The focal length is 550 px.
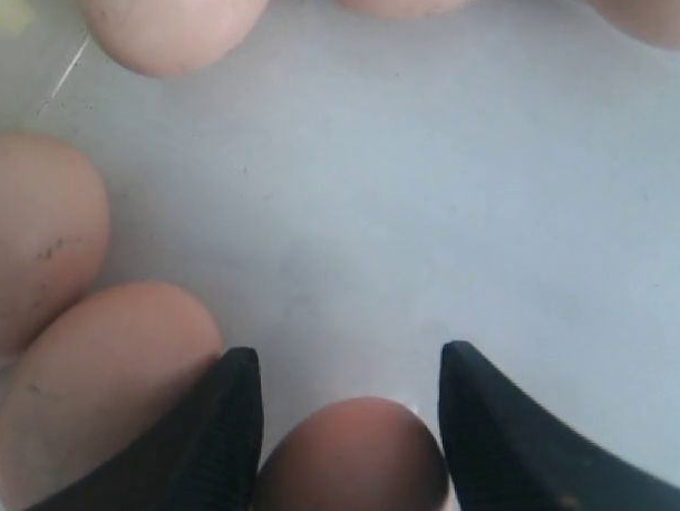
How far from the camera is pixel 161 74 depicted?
0.383 feet

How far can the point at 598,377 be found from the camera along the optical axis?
0.491 ft

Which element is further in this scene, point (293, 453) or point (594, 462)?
point (293, 453)

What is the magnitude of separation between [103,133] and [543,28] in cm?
12.2

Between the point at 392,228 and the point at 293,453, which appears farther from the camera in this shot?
the point at 392,228

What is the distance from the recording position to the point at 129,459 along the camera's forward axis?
78mm

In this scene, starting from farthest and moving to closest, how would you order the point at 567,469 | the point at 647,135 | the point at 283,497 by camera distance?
the point at 647,135, the point at 283,497, the point at 567,469

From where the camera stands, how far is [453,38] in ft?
0.48

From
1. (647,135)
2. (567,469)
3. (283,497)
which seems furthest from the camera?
(647,135)

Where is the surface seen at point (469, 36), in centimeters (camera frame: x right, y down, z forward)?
(3.5, -5.9, 14.7)

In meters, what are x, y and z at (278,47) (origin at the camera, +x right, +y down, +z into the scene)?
(-0.017, -0.057, 0.148)

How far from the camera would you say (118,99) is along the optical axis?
0.15 metres

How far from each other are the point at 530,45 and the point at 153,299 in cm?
11.6

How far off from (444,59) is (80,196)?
0.320 feet

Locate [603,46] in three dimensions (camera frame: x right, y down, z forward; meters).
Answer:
(0.071, -0.056, 0.147)

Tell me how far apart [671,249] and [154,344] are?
0.432 ft

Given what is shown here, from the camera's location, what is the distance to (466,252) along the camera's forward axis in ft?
0.49

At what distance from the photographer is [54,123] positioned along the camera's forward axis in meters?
0.15

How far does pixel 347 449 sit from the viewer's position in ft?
0.34

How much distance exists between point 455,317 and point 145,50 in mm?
99

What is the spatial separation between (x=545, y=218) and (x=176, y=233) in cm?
10.0

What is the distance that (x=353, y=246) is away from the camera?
5.85 inches

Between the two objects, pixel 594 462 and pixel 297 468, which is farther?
pixel 297 468
